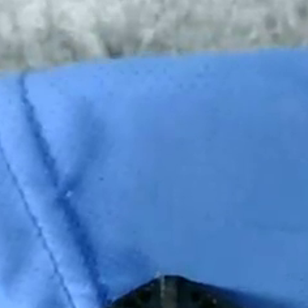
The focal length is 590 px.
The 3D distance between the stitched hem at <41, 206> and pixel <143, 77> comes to 3.2 centimeters.
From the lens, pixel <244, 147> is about 11.3 centimeters away.
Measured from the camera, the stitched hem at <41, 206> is 11.6 centimeters away.
